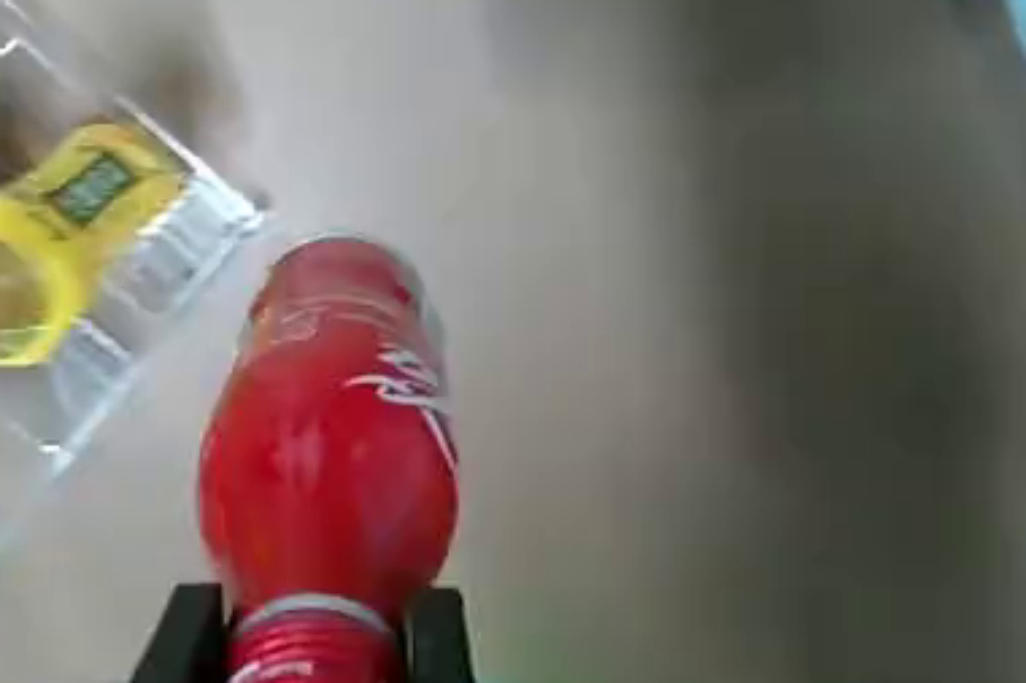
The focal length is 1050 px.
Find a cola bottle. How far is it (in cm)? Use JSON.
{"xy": [328, 438], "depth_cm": 18.5}
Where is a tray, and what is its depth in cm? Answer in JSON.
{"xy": [82, 422], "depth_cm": 60.8}
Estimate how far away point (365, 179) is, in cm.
54.8
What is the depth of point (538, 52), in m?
0.518
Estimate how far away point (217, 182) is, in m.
0.553
